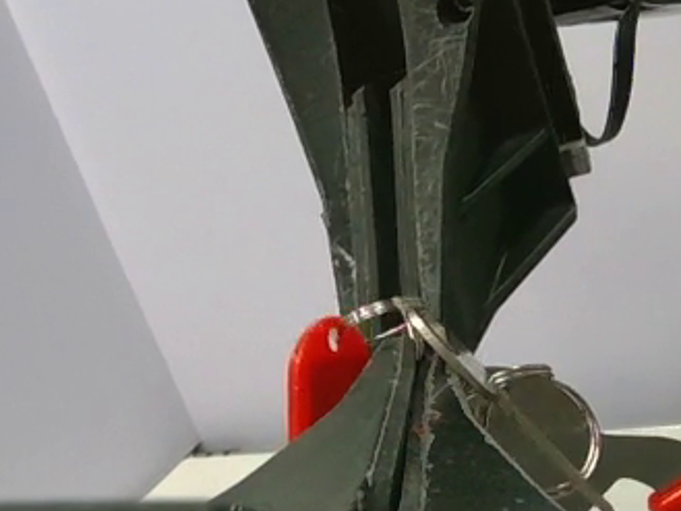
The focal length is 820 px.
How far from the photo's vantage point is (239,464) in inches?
40.83

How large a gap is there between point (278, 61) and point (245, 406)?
3.071ft

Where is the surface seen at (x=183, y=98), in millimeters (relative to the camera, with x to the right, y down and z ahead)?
(-173, -176, 944)

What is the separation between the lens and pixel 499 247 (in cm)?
19.2

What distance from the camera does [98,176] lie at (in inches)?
41.19

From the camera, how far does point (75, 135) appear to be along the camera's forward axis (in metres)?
1.03

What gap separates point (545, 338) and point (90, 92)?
1.962 ft

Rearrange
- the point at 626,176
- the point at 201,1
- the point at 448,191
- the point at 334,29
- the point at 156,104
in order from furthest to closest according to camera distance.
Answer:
the point at 156,104 → the point at 201,1 → the point at 626,176 → the point at 334,29 → the point at 448,191

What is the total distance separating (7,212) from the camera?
0.95 m

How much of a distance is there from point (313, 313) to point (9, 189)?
36.6 cm

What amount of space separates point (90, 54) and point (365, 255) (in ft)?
2.88

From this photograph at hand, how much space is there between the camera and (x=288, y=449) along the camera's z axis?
0.315ft

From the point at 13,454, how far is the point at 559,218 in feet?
2.79

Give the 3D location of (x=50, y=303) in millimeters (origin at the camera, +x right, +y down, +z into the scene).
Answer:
(-331, 56, 986)

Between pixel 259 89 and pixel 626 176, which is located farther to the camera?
pixel 259 89

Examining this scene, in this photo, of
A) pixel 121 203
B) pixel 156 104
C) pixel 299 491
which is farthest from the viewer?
pixel 121 203

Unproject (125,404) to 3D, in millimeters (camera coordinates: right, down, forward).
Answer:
(-267, 187, 1058)

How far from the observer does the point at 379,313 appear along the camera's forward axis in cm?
16.1

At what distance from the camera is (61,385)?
0.98m

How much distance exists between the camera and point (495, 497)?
7.9cm

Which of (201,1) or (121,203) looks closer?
(201,1)

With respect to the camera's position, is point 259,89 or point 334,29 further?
point 259,89

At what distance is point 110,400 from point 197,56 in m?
0.43
